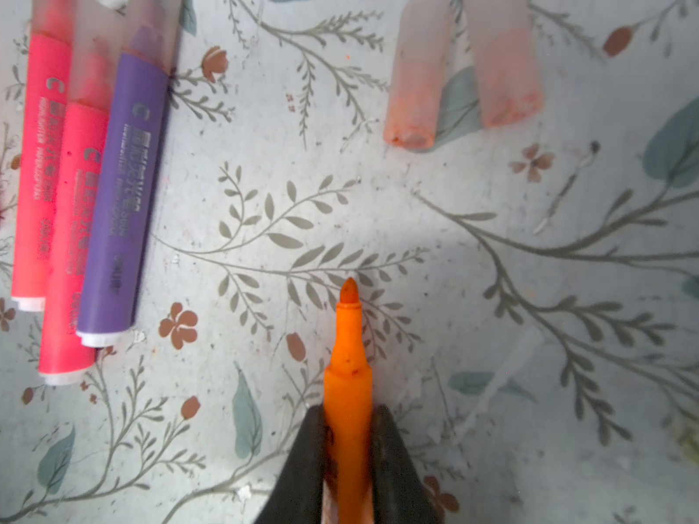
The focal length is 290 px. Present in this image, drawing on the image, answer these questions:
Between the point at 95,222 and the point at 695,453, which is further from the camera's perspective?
the point at 95,222

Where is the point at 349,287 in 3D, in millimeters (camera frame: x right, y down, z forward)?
(0, 7, 91)

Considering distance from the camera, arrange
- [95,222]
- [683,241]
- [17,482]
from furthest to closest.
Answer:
[17,482], [95,222], [683,241]

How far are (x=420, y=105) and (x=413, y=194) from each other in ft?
0.081

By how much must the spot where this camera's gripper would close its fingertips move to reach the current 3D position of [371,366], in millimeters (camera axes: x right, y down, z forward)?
(8, -16, 2)

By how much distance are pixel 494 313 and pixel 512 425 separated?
0.103 ft

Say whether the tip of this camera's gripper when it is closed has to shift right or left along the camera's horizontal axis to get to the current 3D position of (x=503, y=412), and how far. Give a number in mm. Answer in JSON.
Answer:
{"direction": "right", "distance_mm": 47}

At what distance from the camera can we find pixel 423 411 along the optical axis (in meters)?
0.094

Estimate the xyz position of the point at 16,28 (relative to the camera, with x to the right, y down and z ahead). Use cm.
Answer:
(-15.0, -9.9, 13.0)

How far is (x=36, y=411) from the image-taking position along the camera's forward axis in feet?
0.424

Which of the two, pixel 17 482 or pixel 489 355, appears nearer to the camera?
pixel 489 355

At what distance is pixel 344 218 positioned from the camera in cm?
9.9

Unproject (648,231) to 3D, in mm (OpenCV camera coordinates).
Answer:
(82, -8, 80)

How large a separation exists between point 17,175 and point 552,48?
8.45 inches

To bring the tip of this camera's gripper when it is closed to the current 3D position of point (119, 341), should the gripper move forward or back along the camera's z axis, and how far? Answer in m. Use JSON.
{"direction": "forward", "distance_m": 0.024}

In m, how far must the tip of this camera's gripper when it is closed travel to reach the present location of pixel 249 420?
0.037

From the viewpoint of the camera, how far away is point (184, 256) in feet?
0.368

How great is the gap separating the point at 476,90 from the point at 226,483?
0.153 metres

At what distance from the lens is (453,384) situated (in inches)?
3.62

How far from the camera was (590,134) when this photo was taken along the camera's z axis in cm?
8.3

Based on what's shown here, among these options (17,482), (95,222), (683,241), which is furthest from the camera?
(17,482)

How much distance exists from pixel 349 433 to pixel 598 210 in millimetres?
92

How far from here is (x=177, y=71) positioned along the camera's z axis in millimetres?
112

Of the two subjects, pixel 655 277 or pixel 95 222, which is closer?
pixel 655 277

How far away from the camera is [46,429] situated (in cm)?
12.8

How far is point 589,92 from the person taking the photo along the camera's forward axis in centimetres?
8.3

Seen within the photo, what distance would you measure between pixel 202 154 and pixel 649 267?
146mm
